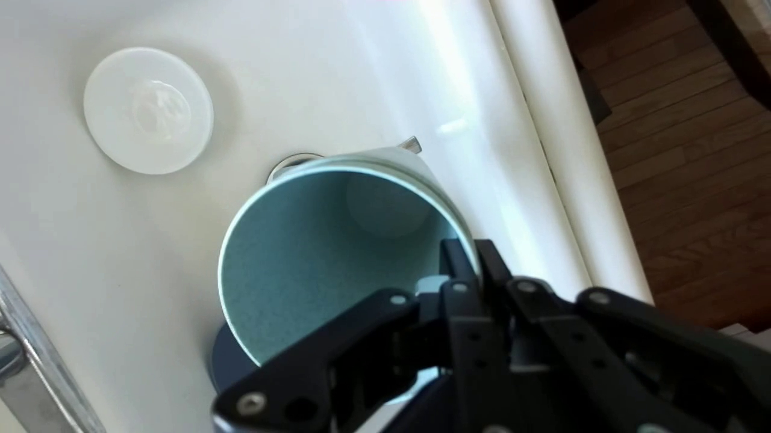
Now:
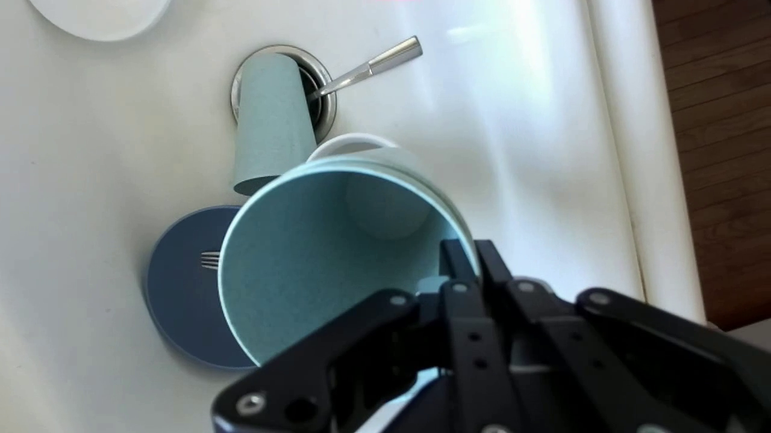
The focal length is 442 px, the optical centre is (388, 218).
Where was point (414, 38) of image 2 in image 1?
[413, 138]
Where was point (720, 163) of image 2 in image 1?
[731, 168]
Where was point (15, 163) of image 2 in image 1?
[104, 283]
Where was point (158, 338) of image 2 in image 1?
hidden
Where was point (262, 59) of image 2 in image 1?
[288, 168]
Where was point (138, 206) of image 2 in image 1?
[197, 296]
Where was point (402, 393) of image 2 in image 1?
on the gripper
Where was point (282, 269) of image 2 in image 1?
moved
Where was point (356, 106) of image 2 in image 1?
hidden
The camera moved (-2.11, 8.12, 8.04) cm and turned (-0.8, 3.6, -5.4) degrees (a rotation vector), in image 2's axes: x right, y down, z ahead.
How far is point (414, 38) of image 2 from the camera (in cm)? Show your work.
Same point in image 1: (413, 138)
Lens distortion: small
Corrected for the turn = (413, 138) rotated by (0.8, -3.6, 5.4) degrees = (393, 133)
Disparity in y = 133 - 38 = 95 px
Pixels from centre = 133 - 218 = -85 px
Depth = (focal length · move down - pixels from centre · move ahead) / disparity = (442 · 8.12 - (-85) · 8.04) / 95 = (3589.04 - (-683.4)) / 95 = 4272.44 / 95 = 45.0 cm
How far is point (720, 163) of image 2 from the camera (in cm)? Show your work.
Same point in image 1: (731, 168)
Lens distortion: small
Corrected for the turn = (731, 168) rotated by (0.8, -3.6, 5.4) degrees = (692, 194)
Disparity in y = 194 - 163 = 31 px
Pixels from centre = 194 - 218 = -24 px
Depth = (focal length · move down - pixels from centre · move ahead) / disparity = (442 · 8.12 - (-24) · 8.04) / 31 = (3589.04 - (-192.96)) / 31 = 3782 / 31 = 122.0 cm
